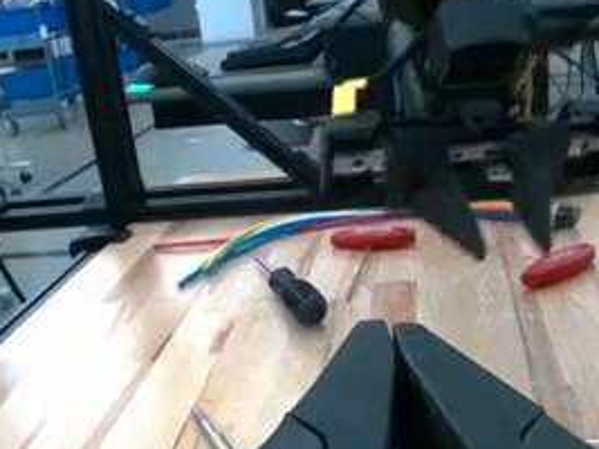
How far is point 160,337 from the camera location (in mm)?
538

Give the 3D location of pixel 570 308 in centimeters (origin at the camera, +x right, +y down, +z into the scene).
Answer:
(19.2, 6.0, 50.5)

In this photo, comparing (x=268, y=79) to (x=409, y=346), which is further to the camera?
(x=268, y=79)

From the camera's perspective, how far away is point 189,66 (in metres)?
0.763

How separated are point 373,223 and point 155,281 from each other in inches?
8.63

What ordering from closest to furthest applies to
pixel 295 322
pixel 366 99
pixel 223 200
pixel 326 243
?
pixel 366 99
pixel 295 322
pixel 326 243
pixel 223 200

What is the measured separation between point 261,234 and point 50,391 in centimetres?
27.7

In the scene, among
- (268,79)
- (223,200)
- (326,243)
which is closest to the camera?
(326,243)

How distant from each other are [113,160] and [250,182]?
155 mm

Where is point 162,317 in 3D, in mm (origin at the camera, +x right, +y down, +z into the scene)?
(-107, 73, 571)

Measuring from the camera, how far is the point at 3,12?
3.929 metres

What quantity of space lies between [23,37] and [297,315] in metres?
3.910

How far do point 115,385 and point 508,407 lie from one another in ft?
1.449

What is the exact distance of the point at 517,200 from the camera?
16.73 inches

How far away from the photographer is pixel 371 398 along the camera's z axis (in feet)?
0.254

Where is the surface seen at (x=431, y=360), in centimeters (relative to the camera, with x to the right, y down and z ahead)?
(1.6, 1.7, 8.8)

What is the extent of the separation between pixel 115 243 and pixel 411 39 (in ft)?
1.378

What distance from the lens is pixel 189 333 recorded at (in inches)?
21.27

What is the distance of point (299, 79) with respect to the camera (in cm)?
117.1

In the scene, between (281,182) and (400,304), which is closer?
(400,304)

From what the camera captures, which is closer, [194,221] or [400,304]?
[400,304]

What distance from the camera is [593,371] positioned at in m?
0.427

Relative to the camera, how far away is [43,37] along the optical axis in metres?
3.863
